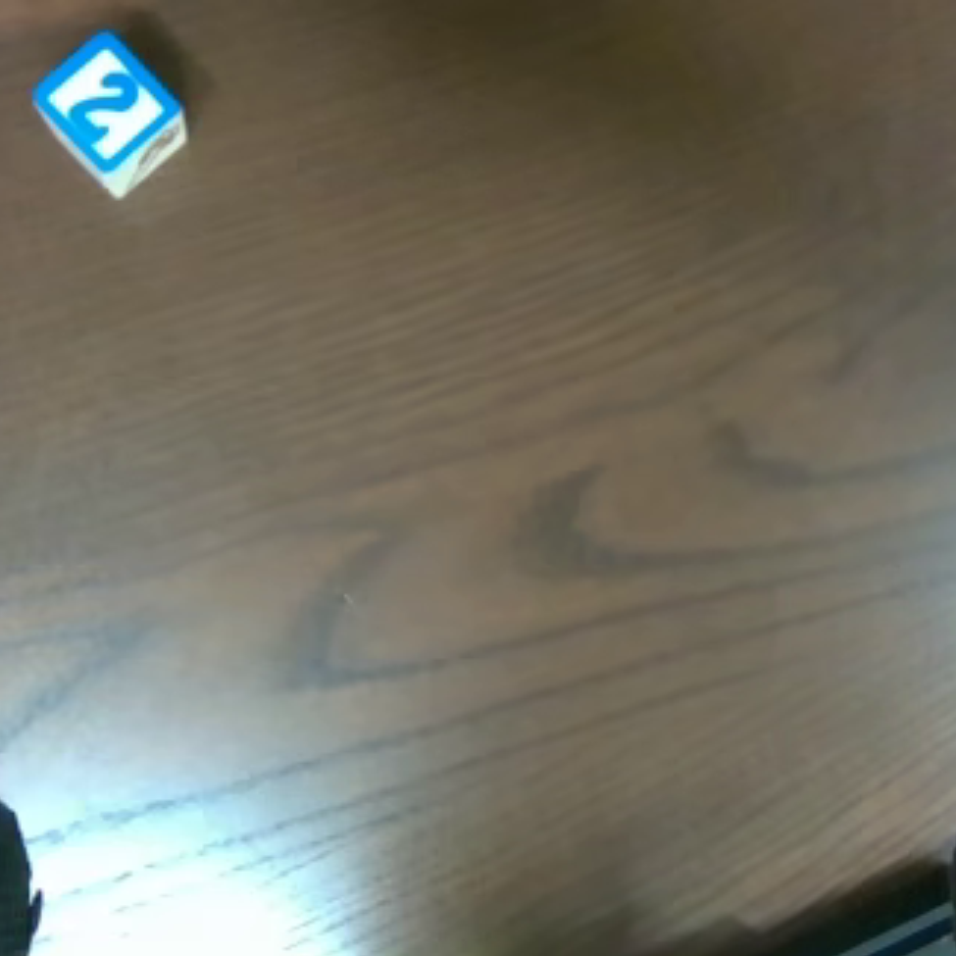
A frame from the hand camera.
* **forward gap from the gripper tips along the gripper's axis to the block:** 21.8 centimeters
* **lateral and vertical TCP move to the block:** 10.4 centimeters left / 6.7 centimeters up
